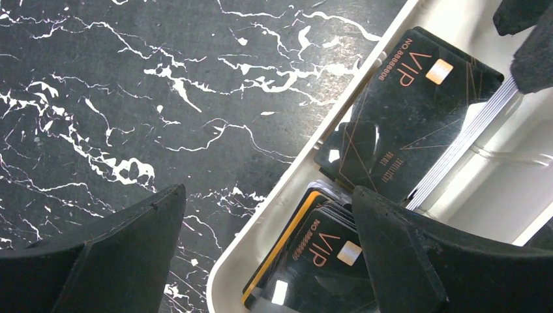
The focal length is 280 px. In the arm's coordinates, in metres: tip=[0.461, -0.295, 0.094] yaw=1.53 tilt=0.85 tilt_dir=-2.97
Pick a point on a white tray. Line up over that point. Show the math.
White tray: pixel (456, 19)
Spot straight below the gripper: (289, 177)
Offset right in the image ≈ 0.111 m
Offset up in the image ≈ 0.109 m
Image right, in the arm's axes = (cos(yaw), sin(yaw)) = (cos(1.53), sin(1.53)) = (0.041, 0.999)
Image up, in the arm's axes = (-sin(yaw), cos(yaw)) = (-0.999, 0.041)
Move = offset right × image right + offset up × image up = 0.111 × (0.041, 0.999) + 0.109 × (-0.999, 0.041) = (-0.104, 0.115) m
Goal = tip + move = (0.461, -0.295) + (-0.104, 0.115) = (0.357, -0.180) m
Distance to move = √((-0.104)² + 0.115²) = 0.155 m
Lined up to begin with (within 0.02 m)? 0.155 ≥ 0.02, so no
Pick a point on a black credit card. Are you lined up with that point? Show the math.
Black credit card: pixel (421, 97)
Spot straight below the gripper: (289, 177)
Offset right in the image ≈ 0.079 m
Offset up in the image ≈ 0.051 m
Image right, in the arm's axes = (cos(yaw), sin(yaw)) = (cos(1.53), sin(1.53)) = (0.041, 0.999)
Image up, in the arm's axes = (-sin(yaw), cos(yaw)) = (-0.999, 0.041)
Move = offset right × image right + offset up × image up = 0.079 × (0.041, 0.999) + 0.051 × (-0.999, 0.041) = (-0.048, 0.081) m
Goal = tip + move = (0.461, -0.295) + (-0.048, 0.081) = (0.413, -0.214) m
Distance to move = √((-0.048)² + 0.081²) = 0.094 m
Lined up (within 0.02 m)? 0.094 ≥ 0.02, so no
